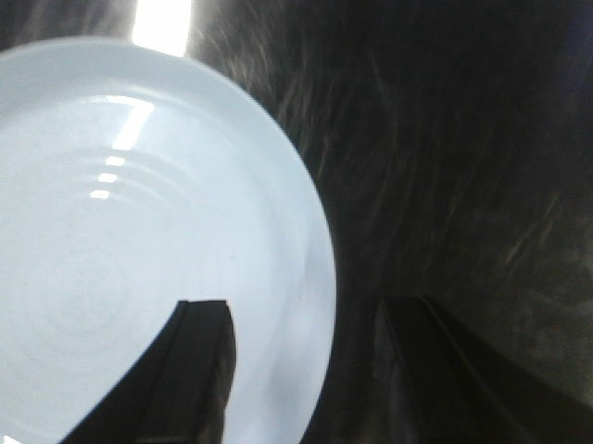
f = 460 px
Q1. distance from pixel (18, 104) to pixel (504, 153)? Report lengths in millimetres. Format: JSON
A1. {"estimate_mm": 205}

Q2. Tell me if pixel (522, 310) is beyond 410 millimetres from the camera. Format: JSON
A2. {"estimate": false}

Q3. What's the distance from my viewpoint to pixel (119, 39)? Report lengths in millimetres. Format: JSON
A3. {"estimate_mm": 210}

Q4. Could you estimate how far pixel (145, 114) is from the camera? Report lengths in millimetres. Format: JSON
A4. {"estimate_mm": 200}

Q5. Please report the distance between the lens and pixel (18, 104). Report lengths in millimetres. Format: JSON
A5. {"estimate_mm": 202}

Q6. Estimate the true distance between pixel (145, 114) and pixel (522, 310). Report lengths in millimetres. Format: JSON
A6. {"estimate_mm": 169}

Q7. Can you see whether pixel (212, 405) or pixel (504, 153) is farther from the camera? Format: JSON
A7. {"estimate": "pixel (504, 153)"}

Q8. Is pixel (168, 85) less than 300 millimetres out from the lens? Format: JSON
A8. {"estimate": true}

